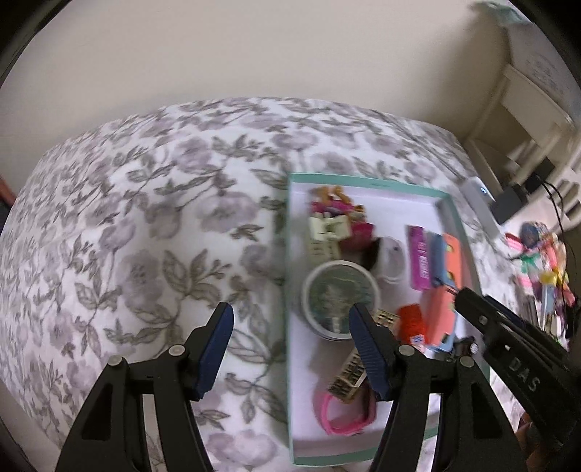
1. Tell me if the pink strap seen at (x=345, y=418) is farther away than the spot at (x=250, y=197).
no
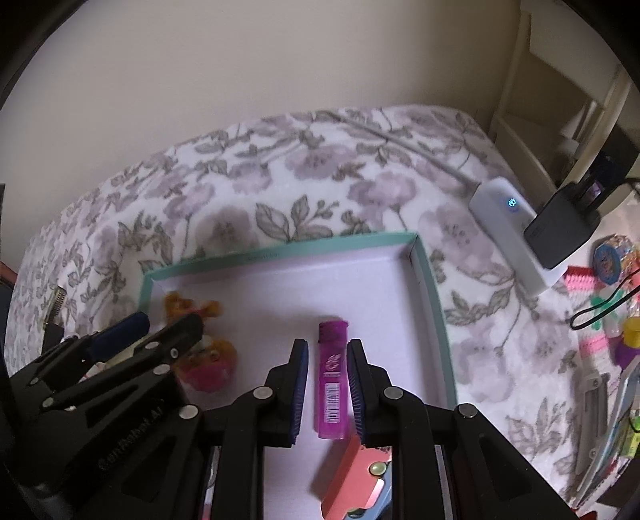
2. Tell me if the coral card seen at (x=352, y=472) is farther away than the white power strip seen at (x=508, y=232).
no
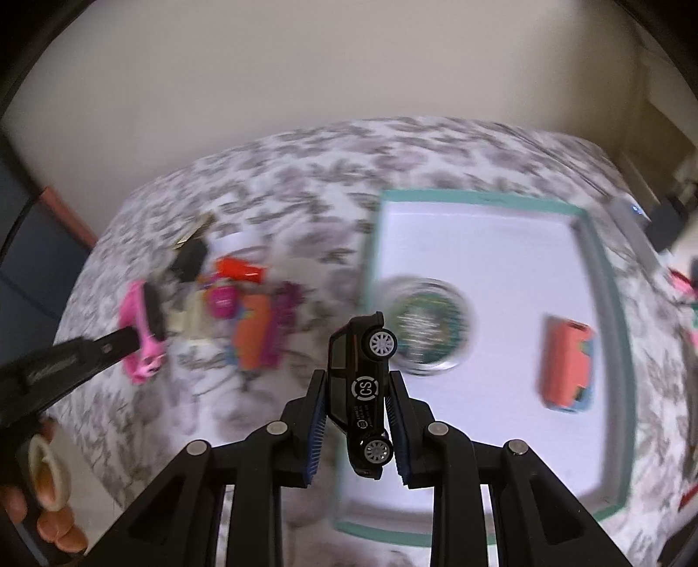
3. Tell me if the spot at (x=340, y=292) is farther away than the black toy car seen at (x=362, y=393).
yes
